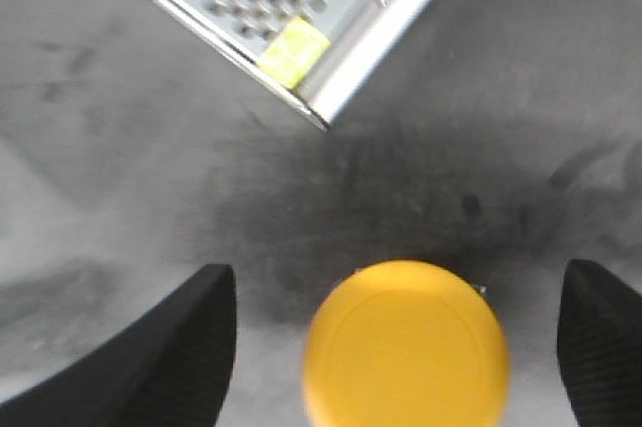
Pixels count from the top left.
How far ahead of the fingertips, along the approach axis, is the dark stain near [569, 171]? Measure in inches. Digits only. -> 3
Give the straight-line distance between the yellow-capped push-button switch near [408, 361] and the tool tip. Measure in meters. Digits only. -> 0.01
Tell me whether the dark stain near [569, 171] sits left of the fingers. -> No.
